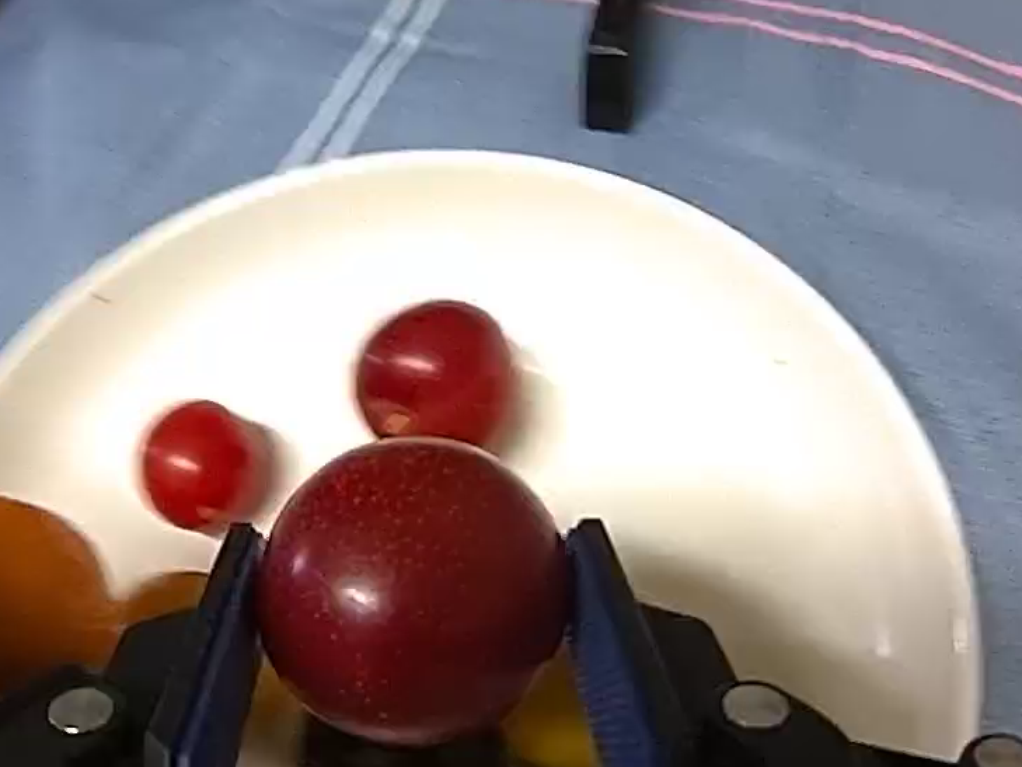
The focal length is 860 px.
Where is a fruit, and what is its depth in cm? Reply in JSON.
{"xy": [412, 591], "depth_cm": 9.8}
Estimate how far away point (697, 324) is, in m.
0.204
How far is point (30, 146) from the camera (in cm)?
32.3
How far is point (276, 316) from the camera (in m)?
0.239
